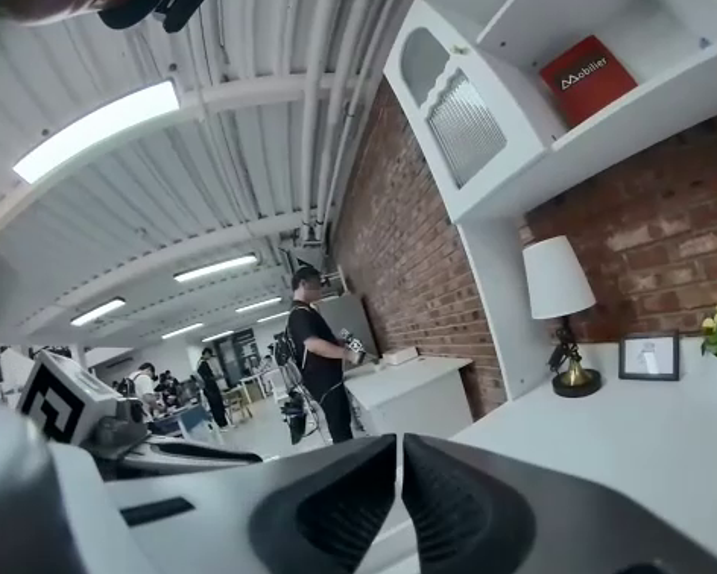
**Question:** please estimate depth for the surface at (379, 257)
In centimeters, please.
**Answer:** Maybe 200.1 cm.

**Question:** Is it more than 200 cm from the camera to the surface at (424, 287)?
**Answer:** No

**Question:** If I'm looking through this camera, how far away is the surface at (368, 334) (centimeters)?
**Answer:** Close to 257.7 cm.

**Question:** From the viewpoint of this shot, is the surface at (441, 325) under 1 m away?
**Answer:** No

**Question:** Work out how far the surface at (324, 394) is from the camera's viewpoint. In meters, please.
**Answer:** It's 1.421 m away.

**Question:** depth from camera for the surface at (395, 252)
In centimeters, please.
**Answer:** The camera is 167.8 cm from the surface at (395, 252).

